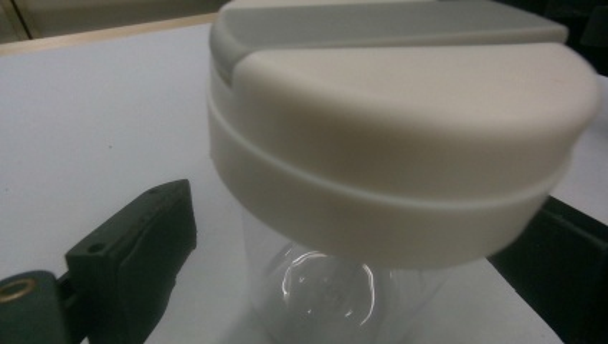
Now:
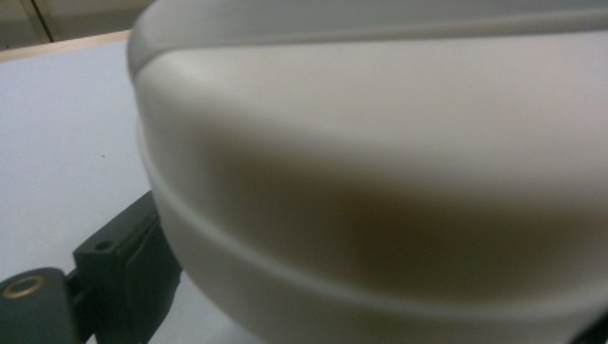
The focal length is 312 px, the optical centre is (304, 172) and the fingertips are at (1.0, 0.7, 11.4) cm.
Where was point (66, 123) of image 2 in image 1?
[71, 116]
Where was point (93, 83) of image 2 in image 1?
[94, 79]
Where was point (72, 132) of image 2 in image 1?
[77, 124]
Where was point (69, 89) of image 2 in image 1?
[70, 84]
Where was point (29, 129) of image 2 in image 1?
[34, 121]
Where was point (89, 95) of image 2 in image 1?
[91, 90]
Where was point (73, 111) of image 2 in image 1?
[77, 104]
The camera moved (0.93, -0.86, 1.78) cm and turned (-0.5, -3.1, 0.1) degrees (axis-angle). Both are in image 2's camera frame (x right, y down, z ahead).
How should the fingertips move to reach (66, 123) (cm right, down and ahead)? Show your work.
Match in image 1: (71, 116)
Lens distortion: small
Without the rotation = (71, 116) rotated by (0.5, 3.1, -0.1) degrees = (96, 116)
Disparity in x = 96 - 66 = 30 px
Pixels from centre = 96 - 304 = -208 px
Depth = (focal length · move right - pixels from centre · move ahead) / disparity = (312 · 0.93 - (-208) · 1.78) / 30 = (290.16 - (-370.24)) / 30 = 660.4 / 30 = 22.0 cm
Right of the camera = (x - centre x) · depth / focal length = (66 - 304) · 22.0 / 312 = -16.8 cm
Down from the camera = (y - centre y) · depth / focal length = (123 - 172) · 22.0 / 312 = -3.5 cm
Offset = (right, down, depth) - fingertips = (-16.8, -3.5, 22.0) - (1.0, 0.7, 11.4) = (-17.8, -4.2, 10.6) cm
If I closed now, would that point be between the fingertips? no
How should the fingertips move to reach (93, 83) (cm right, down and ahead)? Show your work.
Match in image 1: (94, 79)
Lens distortion: small
Without the rotation = (94, 79) rotated by (0.5, 3.1, -0.1) degrees = (117, 80)
Disparity in x = 117 - 93 = 24 px
Pixels from centre = 117 - 304 = -187 px
Depth = (focal length · move right - pixels from centre · move ahead) / disparity = (312 · 0.93 - (-187) · 1.78) / 24 = (290.16 - (-332.86)) / 24 = 623.02 / 24 = 26.0 cm
Right of the camera = (x - centre x) · depth / focal length = (93 - 304) · 26.0 / 312 = -17.6 cm
Down from the camera = (y - centre y) · depth / focal length = (83 - 172) · 26.0 / 312 = -7.4 cm
Offset = (right, down, depth) - fingertips = (-17.6, -7.4, 26.0) - (1.0, 0.7, 11.4) = (-18.6, -8.1, 14.6) cm
If I closed now, would that point be between the fingertips? no
